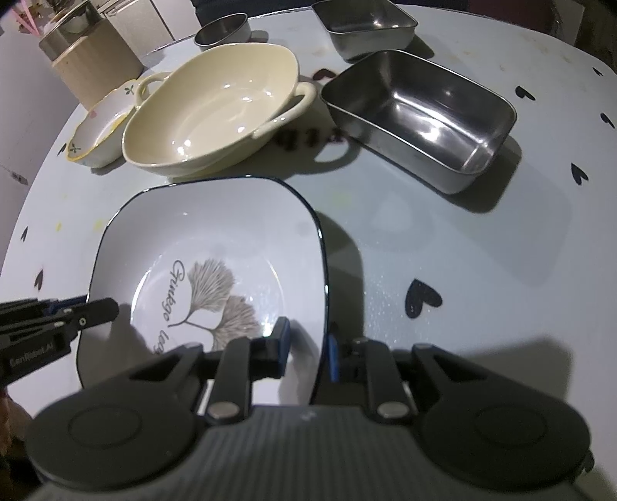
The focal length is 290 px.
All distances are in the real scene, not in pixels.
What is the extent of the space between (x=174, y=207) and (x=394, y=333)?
17.2cm

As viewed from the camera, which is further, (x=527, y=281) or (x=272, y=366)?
(x=527, y=281)

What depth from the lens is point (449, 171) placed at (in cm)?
16.3

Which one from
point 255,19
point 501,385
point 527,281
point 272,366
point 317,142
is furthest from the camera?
point 255,19

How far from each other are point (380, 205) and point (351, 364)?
5.52 inches

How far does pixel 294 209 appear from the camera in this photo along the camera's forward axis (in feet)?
0.526

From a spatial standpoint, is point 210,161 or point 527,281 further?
point 210,161

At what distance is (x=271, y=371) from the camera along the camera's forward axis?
0.323 ft

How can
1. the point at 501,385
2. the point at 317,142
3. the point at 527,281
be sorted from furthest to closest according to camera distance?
1. the point at 317,142
2. the point at 527,281
3. the point at 501,385

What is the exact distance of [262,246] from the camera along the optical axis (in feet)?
0.611

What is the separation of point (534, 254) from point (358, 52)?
26.7 centimetres

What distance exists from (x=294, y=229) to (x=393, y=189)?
9.2cm

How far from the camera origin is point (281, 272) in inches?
6.92

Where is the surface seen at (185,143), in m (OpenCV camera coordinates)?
(-0.121, -0.115, 0.240)

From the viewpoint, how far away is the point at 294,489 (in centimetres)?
3.7

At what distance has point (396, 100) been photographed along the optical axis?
0.776ft

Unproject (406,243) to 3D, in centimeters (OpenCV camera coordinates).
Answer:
(6.6, -1.4, 19.2)

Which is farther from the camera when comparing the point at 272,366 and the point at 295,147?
the point at 295,147

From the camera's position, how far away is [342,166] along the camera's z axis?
0.223 m

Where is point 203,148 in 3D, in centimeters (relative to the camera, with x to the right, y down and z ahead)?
(-9.9, -10.5, 23.3)

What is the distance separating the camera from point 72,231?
0.777ft

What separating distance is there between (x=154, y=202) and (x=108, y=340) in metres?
0.108

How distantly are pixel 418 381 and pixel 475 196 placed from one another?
0.171 m
